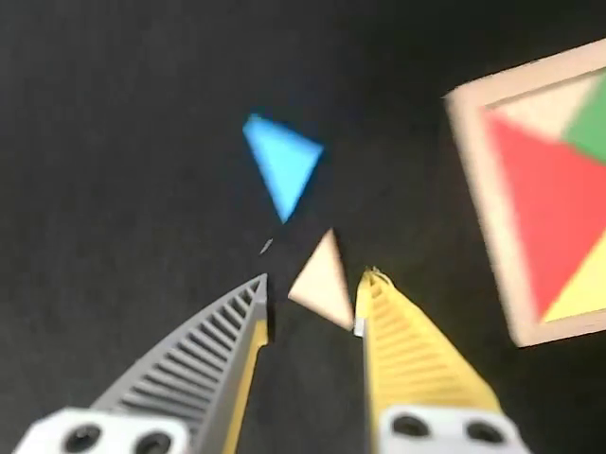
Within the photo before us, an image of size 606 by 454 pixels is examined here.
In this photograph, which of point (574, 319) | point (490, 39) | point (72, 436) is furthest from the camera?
point (574, 319)

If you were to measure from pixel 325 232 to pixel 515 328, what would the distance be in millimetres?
95

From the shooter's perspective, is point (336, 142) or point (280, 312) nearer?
point (336, 142)

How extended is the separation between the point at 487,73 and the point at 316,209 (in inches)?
3.45

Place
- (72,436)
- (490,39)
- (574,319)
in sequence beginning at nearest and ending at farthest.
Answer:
(72,436) < (490,39) < (574,319)

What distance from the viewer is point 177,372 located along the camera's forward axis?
0.09 m

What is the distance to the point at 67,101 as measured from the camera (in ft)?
0.62

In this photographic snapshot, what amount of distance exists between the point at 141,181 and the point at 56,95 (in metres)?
0.05

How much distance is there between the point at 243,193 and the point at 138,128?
0.176ft

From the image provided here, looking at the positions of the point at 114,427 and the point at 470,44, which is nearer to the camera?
the point at 114,427

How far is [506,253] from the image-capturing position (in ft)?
0.60

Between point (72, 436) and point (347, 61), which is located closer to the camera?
point (72, 436)

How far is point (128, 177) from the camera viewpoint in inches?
7.64

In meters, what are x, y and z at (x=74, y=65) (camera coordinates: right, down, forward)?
(-0.094, -0.067, 0.186)

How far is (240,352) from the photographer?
98 millimetres

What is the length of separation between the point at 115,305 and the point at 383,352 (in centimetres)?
15.6

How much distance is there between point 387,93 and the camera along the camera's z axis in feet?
0.58

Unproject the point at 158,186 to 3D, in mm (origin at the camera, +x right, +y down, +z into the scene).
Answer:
(-60, -16, 193)

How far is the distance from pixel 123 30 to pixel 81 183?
69 millimetres

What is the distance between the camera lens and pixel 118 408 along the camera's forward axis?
0.256ft

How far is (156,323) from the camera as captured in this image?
209mm

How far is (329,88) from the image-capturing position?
17.8cm

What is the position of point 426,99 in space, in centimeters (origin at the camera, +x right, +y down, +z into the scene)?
(5.4, -5.0, 17.6)
